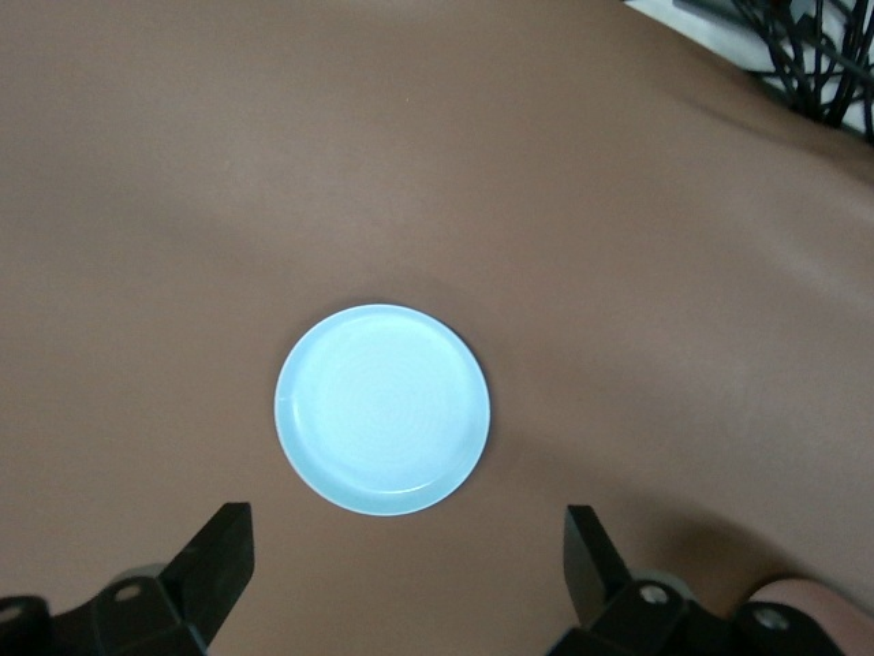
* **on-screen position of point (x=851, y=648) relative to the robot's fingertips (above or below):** Below.
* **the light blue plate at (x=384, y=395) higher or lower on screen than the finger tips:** Higher.
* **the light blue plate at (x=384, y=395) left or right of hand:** Left.
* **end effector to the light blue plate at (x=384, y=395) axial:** 30 centimetres.
